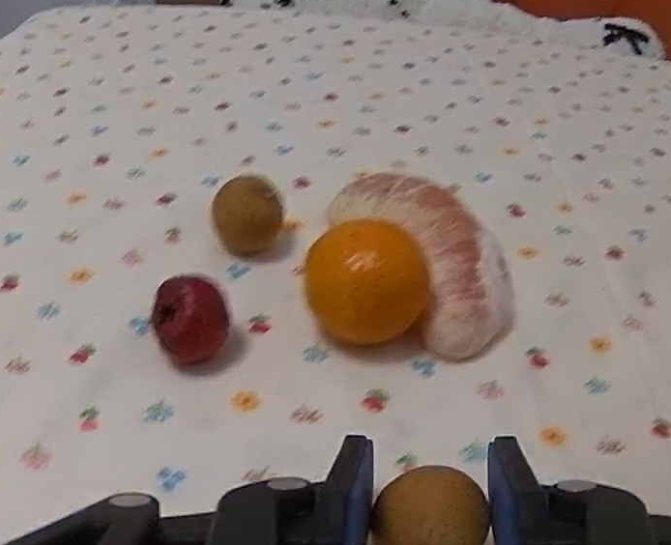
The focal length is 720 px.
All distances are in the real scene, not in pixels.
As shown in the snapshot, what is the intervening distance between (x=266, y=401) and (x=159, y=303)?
42 millimetres

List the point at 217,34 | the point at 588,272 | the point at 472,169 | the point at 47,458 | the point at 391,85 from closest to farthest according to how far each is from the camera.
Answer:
the point at 47,458 < the point at 588,272 < the point at 472,169 < the point at 391,85 < the point at 217,34

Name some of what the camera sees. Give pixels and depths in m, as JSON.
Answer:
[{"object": "brown fruit", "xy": [428, 526], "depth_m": 0.129}, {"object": "table", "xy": [54, 216], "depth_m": 0.263}]

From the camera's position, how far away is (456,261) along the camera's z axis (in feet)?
0.767

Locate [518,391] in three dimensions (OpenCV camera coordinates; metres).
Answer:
(0.055, 0.036, 0.211)

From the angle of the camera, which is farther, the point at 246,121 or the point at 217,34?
the point at 217,34

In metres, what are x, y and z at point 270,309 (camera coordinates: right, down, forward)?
(-0.021, 0.012, 0.232)

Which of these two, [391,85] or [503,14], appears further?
[503,14]

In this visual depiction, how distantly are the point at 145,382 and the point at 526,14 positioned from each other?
2.117ft

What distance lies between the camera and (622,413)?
20.6 centimetres

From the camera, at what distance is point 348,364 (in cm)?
21.6

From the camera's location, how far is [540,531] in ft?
0.328

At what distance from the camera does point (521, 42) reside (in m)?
0.475

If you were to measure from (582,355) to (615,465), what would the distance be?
4.6 cm

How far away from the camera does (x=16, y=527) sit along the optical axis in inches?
6.31

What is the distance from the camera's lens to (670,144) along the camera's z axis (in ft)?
1.204

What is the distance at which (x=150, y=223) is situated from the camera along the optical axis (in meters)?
0.264

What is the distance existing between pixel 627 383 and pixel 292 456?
0.363 feet
